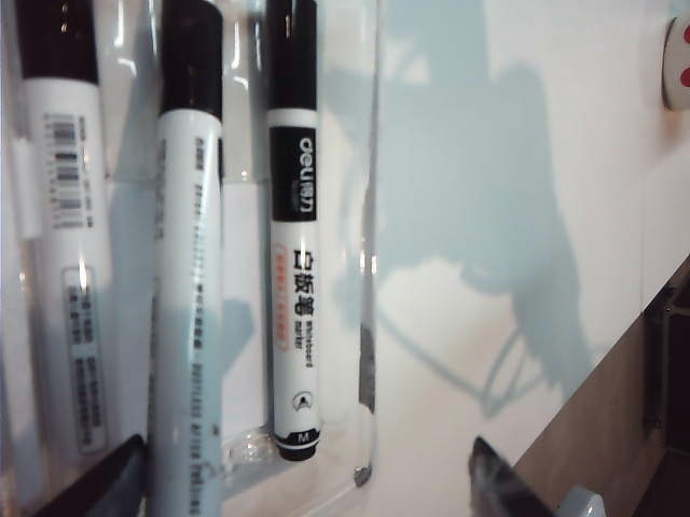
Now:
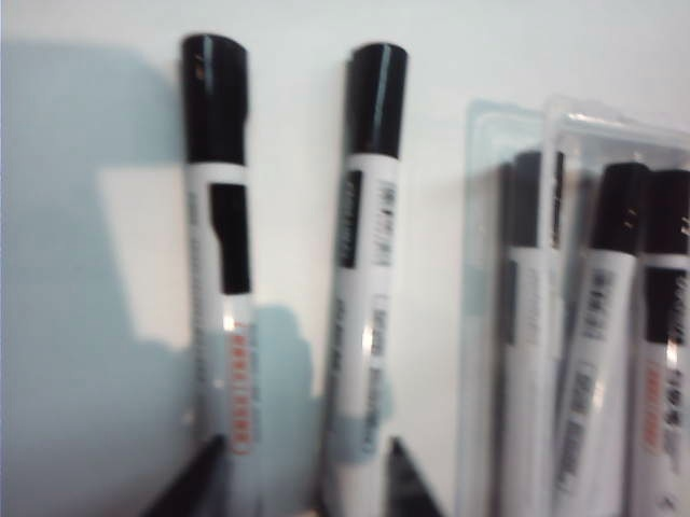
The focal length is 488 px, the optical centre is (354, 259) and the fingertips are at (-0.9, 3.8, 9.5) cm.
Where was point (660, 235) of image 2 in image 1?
[282, 85]
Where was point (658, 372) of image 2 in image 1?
[285, 256]
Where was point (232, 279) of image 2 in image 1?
out of view
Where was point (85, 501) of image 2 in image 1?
out of view
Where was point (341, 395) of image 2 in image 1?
out of view
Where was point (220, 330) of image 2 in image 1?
out of view
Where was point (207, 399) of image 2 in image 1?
out of view
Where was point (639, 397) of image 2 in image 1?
[272, 288]
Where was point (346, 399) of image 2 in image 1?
out of view
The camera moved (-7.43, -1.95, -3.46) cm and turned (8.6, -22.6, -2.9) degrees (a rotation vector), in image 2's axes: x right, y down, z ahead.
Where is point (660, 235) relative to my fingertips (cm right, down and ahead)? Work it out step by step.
Match in image 1: (282, 85)
Lens distortion: small
Without the rotation = (282, 85) rotated by (-8.6, 22.6, 2.9) degrees = (484, 163)
Parallax in x = 484 - 660 = -176 px
Pixels from centre = 484 - 354 = 130 px
Depth = (focal length × move right - pixels from centre × move ahead) / parallax = (488 × (-7.43) - 130 × (-3.46)) / (-176) = (-3625.84 - (-449.8)) / (-176) = -3176.04 / (-176) = 18.0 cm
Right of the camera = (x - centre x) × depth / focal length = (660 - 354) × 18.0 / 488 = 11.3 cm
Down from the camera = (y - centre y) × depth / focal length = (235 - 259) × 18.0 / 488 = -0.9 cm
Offset = (right, down, depth) - fingertips = (11.3, -0.9, 18.0) - (-0.9, 3.8, 9.5) = (12.2, -4.7, 8.5) cm
Between the fingers? no
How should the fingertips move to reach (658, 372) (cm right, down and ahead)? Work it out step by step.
Match in image 1: (285, 256)
Lens distortion: small
Without the rotation = (285, 256) rotated by (-8.6, 22.6, 2.9) degrees = (480, 333)
Parallax in x = 480 - 658 = -178 px
Pixels from centre = 480 - 354 = 126 px
Depth = (focal length × move right - pixels from centre × move ahead) / parallax = (488 × (-7.43) - 126 × (-3.46)) / (-178) = (-3625.84 - (-435.96)) / (-178) = -3189.88 / (-178) = 17.9 cm
Right of the camera = (x - centre x) × depth / focal length = (658 - 354) × 17.9 / 488 = 11.2 cm
Down from the camera = (y - centre y) × depth / focal length = (372 - 259) × 17.9 / 488 = 4.1 cm
Offset = (right, down, depth) - fingertips = (11.2, 4.1, 17.9) - (-0.9, 3.8, 9.5) = (12.1, 0.3, 8.4) cm
Between the fingers? no
